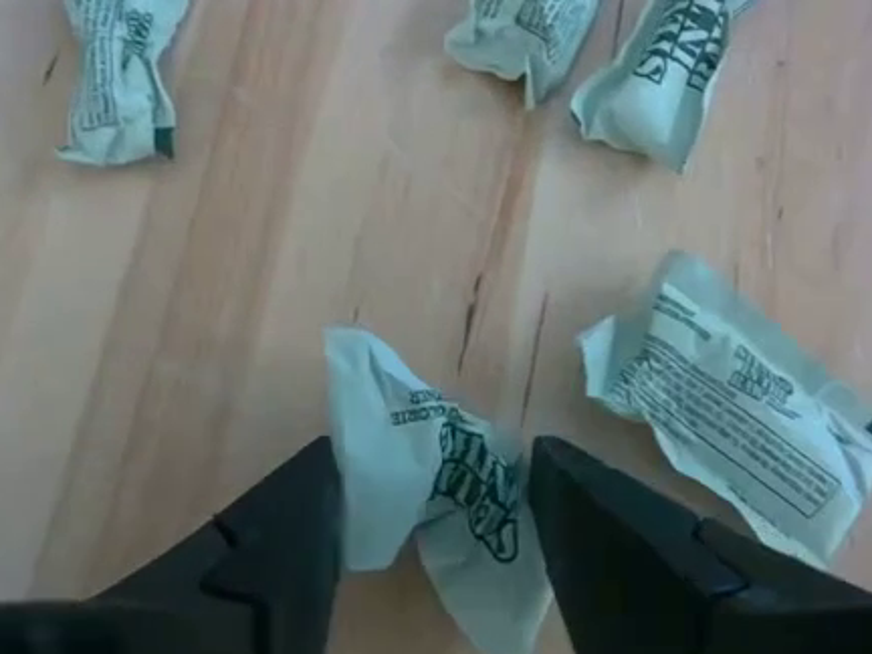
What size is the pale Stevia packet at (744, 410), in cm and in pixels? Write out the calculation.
True span ~ 4.9 cm
Endpoints: (626, 312), (860, 507)
Span in pixels = sqrt((860 - 626)**2 + (507 - 312)**2) = 305 px
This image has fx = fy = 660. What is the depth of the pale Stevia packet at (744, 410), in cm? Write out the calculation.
Distance = focal length * true span / span in pixels = 660 * 4.9 / 305 = 10.6 cm
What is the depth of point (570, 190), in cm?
12.3
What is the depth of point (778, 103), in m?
0.128
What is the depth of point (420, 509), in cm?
9.2
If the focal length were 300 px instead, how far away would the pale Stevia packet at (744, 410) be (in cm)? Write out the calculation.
Distance = focal length * true span / span in pixels = 300 * 4.9 / 305 = 4.8 cm
